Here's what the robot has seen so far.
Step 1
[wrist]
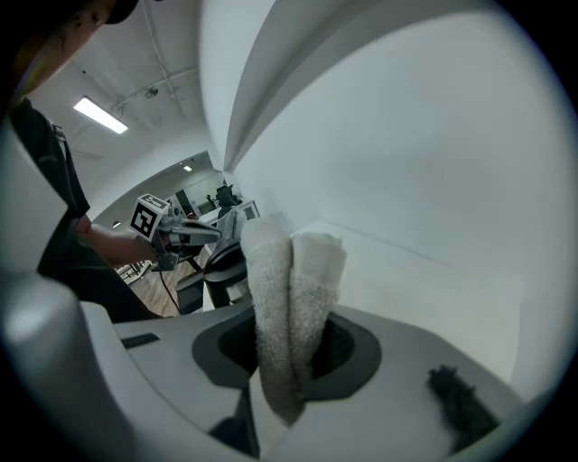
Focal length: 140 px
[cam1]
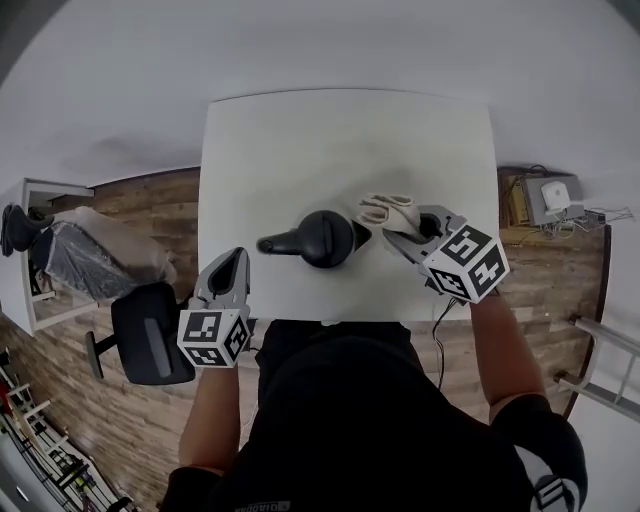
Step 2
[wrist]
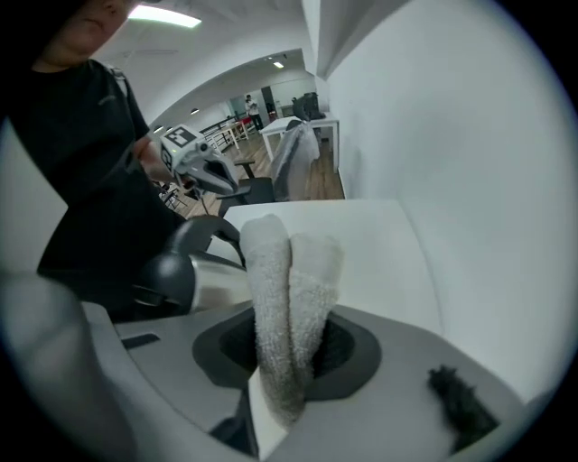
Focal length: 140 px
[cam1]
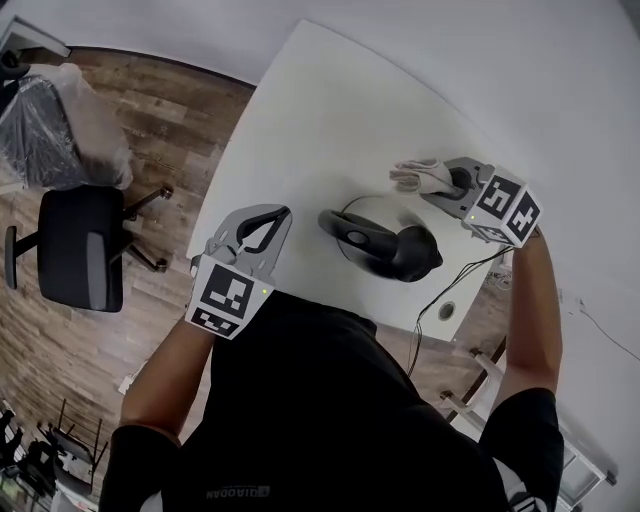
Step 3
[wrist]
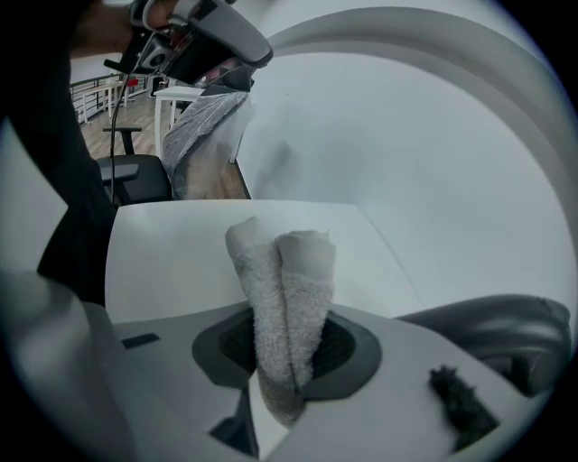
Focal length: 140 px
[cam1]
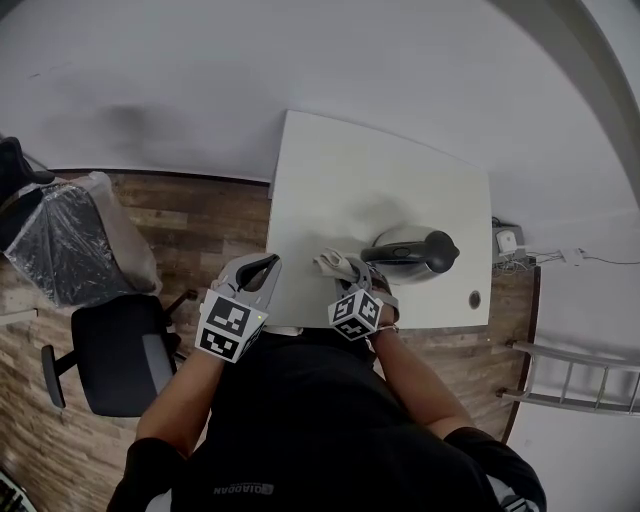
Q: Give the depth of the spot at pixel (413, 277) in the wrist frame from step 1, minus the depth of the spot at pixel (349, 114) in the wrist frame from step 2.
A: -612 millimeters
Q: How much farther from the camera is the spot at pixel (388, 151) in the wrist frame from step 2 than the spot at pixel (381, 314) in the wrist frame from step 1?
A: 180 millimeters
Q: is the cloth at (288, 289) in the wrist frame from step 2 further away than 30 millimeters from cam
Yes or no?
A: yes
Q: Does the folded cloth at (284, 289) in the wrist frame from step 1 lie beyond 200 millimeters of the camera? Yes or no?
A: no
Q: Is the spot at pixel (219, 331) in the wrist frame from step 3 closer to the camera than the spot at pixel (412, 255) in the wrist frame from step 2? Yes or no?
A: yes
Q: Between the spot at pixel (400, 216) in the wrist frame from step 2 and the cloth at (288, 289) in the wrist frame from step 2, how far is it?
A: 422 millimeters
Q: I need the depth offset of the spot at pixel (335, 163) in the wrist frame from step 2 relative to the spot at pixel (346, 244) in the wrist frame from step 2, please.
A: 1504 millimeters
